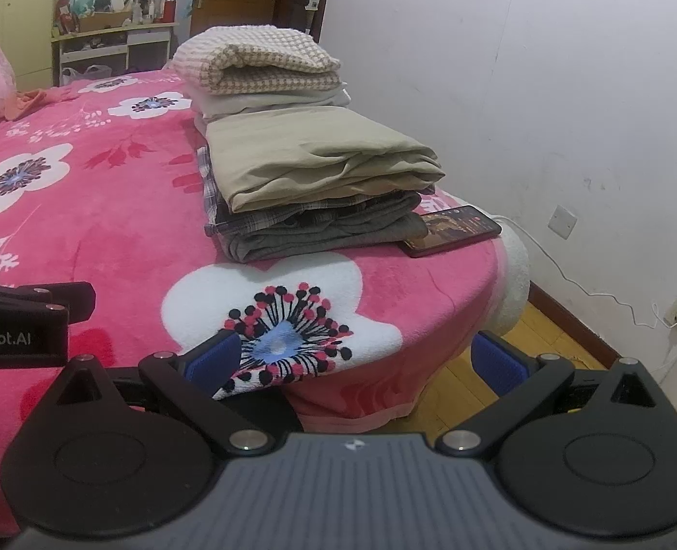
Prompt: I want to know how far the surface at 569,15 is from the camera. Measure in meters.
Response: Around 0.753 m.

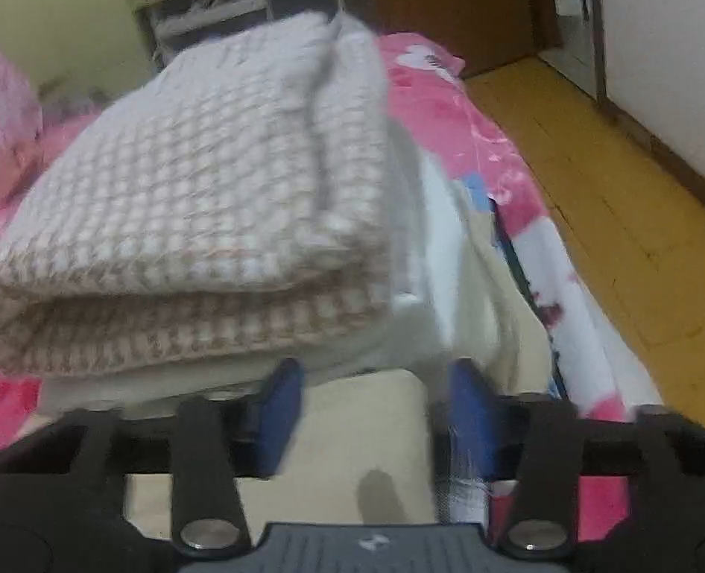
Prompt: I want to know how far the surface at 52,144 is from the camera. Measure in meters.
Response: Around 0.979 m.

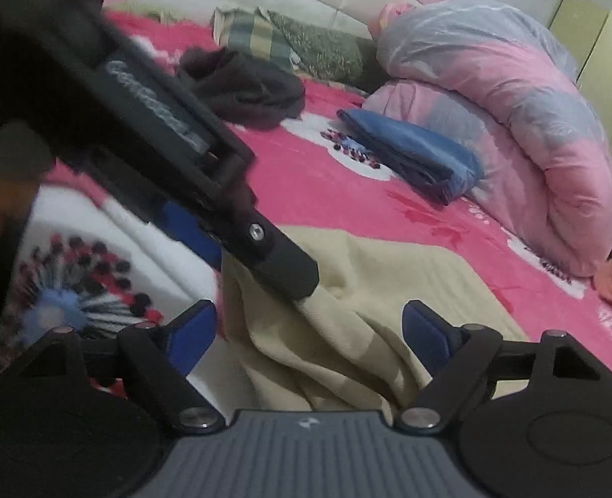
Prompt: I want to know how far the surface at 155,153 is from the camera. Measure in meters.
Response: Around 0.084 m.

